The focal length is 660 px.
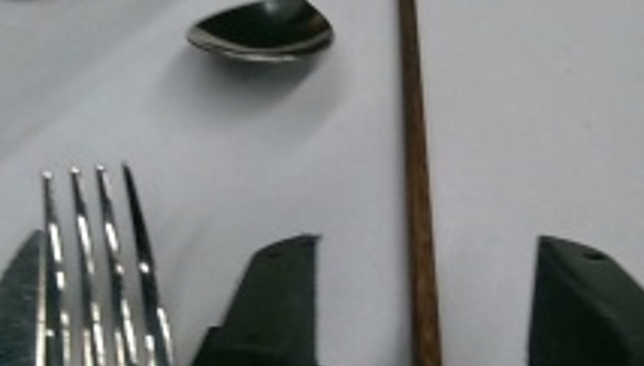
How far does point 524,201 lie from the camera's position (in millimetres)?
161

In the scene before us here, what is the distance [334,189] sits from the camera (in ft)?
0.527

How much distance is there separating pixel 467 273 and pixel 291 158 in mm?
52

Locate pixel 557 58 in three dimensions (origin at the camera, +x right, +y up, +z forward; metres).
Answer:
(0.070, 0.036, 0.193)

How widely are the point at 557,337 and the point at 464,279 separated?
0.061m

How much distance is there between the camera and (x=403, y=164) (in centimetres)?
16.6

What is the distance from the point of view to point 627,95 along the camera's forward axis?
185mm

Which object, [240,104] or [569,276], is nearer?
[569,276]

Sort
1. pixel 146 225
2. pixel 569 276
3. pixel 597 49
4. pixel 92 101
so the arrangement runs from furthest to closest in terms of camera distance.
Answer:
pixel 597 49 → pixel 92 101 → pixel 146 225 → pixel 569 276

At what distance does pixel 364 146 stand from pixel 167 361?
2.84 inches

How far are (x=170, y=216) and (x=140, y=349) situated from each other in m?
0.033

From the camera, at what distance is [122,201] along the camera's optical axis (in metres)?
0.156

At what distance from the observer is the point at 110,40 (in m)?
0.187

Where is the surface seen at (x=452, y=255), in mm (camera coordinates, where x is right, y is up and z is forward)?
(30, -17, 151)

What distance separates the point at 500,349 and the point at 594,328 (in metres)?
0.065

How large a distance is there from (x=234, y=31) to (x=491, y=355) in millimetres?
107

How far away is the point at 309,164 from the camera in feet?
0.541

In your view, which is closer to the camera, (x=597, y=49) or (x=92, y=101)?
(x=92, y=101)

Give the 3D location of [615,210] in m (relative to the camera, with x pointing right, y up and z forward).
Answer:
(0.074, -0.007, 0.161)

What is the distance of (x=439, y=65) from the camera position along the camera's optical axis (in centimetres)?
18.8

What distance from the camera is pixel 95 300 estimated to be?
0.456ft

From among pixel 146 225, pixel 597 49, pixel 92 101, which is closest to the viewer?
pixel 146 225

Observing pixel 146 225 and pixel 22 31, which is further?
pixel 22 31
